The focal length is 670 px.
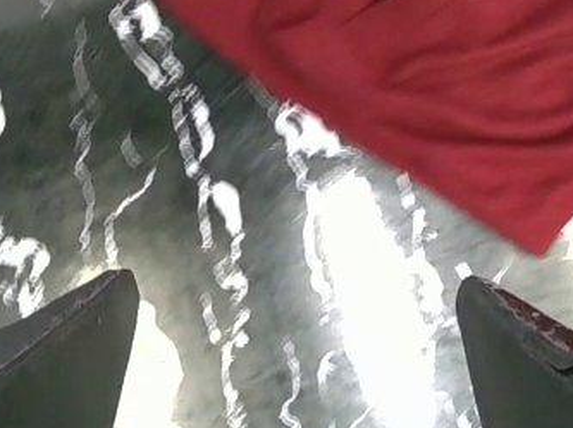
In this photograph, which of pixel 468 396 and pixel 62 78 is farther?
pixel 468 396

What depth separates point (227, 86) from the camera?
1.118ft

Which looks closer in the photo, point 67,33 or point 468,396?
point 67,33

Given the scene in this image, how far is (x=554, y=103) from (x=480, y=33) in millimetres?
54

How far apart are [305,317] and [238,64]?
136 mm

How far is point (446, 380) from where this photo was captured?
370mm

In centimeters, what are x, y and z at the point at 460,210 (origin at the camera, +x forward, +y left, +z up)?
(36.1, -9.4, 0.2)

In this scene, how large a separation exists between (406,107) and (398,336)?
12.3 cm

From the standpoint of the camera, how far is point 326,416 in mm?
363

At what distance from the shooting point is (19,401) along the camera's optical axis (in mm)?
93

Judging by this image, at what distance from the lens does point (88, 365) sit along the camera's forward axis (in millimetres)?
121

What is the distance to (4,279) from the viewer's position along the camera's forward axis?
335mm

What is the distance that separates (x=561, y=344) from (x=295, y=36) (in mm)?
247

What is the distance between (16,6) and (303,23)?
5.48 inches

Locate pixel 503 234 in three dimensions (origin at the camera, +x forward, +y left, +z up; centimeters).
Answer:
(35.3, -11.5, -1.1)

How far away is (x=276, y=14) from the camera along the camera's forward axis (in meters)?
0.33

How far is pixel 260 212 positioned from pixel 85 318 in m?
0.23

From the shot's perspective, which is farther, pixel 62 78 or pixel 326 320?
pixel 326 320

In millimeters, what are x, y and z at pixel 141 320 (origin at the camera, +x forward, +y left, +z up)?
(346, 74, -54)

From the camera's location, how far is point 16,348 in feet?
0.33

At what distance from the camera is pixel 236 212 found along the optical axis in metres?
0.35
